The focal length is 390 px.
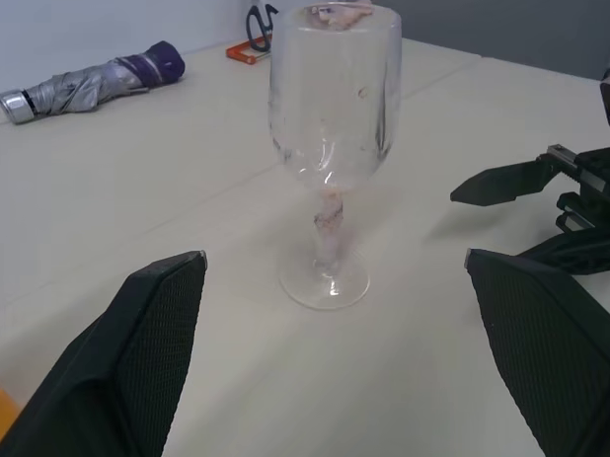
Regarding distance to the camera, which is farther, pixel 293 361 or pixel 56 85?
pixel 56 85

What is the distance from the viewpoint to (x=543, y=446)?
0.238 ft

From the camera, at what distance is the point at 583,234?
24.8 centimetres

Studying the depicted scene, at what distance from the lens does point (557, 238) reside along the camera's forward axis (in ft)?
0.831

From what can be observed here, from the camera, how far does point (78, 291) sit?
282 millimetres

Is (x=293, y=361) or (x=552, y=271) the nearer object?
(x=552, y=271)

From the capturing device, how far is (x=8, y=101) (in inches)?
18.34

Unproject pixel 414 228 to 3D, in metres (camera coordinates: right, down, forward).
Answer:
(0.093, 0.000, 0.334)

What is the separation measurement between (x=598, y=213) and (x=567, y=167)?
39 mm

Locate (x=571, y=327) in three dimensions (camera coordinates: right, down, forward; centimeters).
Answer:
(4.5, 1.7, 6.6)

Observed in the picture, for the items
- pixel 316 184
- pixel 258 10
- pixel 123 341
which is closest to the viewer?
pixel 123 341

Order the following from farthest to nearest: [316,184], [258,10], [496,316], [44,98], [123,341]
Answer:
[258,10], [44,98], [316,184], [496,316], [123,341]

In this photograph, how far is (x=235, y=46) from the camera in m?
0.711

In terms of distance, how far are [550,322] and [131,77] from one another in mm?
594

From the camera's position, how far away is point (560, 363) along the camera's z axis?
0.223ft

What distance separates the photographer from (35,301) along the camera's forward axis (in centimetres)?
27.4

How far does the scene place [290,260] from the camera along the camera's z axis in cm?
30.8

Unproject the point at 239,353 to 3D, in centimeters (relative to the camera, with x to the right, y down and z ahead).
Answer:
(-4.1, 7.9, 24.4)

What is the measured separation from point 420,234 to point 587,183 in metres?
0.121

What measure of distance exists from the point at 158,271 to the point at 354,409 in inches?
6.90

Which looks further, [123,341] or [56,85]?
[56,85]

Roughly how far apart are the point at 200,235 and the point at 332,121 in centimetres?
18.6

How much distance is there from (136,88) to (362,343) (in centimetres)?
49.1
